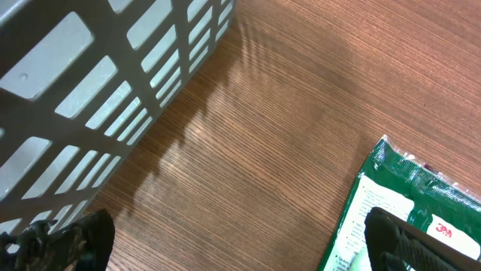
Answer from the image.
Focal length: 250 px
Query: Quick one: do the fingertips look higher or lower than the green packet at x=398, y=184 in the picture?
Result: Lower
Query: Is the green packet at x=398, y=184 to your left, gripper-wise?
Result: No
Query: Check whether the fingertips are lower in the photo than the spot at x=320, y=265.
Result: No
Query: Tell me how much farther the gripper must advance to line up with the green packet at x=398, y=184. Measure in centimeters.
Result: About 11.8 cm
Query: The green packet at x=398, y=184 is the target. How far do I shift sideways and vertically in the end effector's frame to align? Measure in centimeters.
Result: Right by 15.1 cm / down by 7.2 cm
